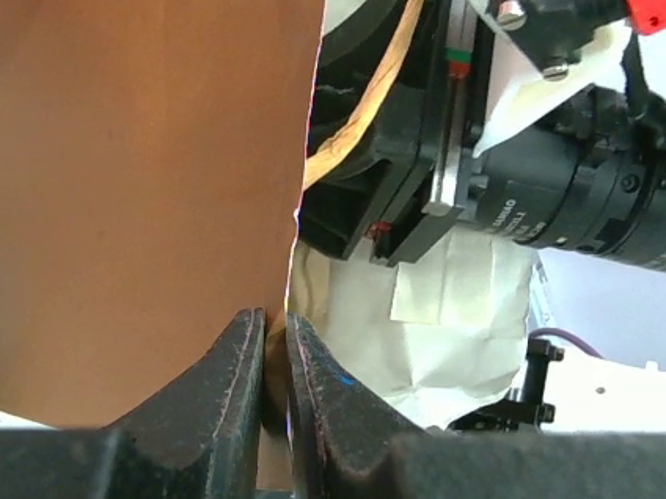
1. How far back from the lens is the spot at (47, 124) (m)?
Approximately 0.227 metres.
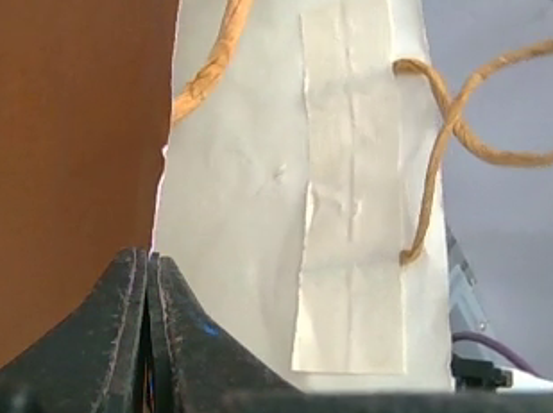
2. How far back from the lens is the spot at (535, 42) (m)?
Approximately 0.641 metres.
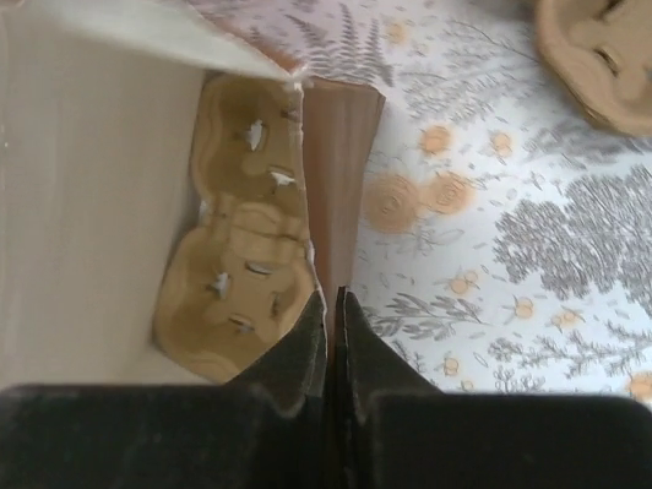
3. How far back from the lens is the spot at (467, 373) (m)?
Approximately 0.356 metres.
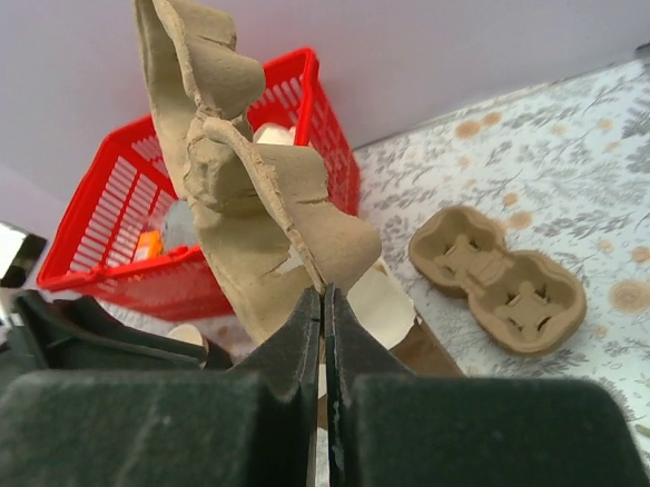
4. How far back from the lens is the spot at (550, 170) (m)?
Approximately 0.603 metres.
